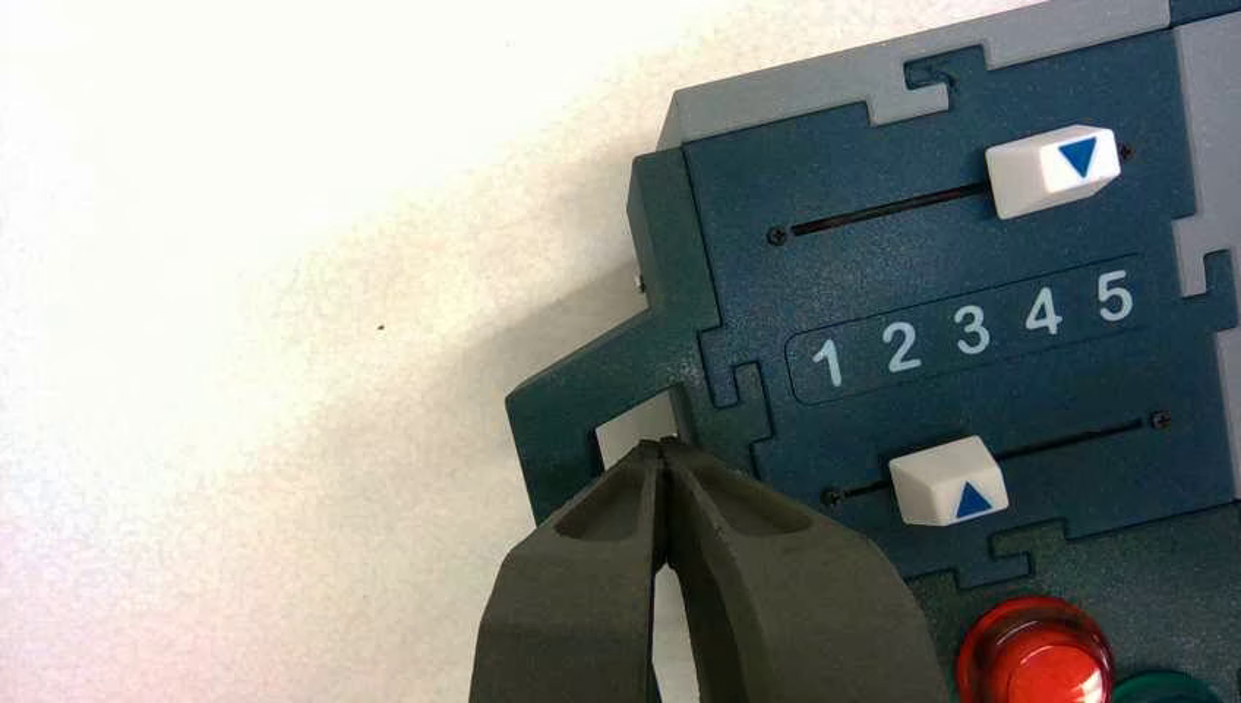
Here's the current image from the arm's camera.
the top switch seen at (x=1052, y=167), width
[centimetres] 1.4
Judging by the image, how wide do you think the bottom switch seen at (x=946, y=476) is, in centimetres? 2.0
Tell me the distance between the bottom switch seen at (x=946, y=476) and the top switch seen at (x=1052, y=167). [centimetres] 6.3
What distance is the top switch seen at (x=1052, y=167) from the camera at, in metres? 0.120
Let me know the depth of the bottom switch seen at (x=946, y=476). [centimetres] 12.7
